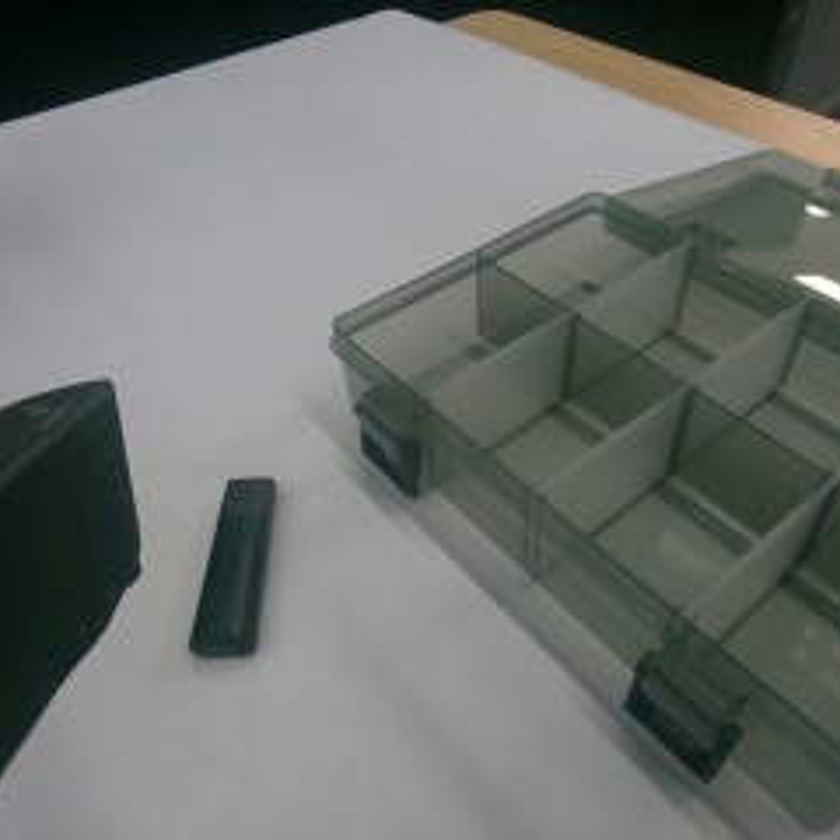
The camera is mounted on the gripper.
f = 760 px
How far is the slim black USB stick from where the picture was taken?
Approx. 0.211 metres.
gripper aperture needed for the slim black USB stick?
Approx. 0.017 metres.
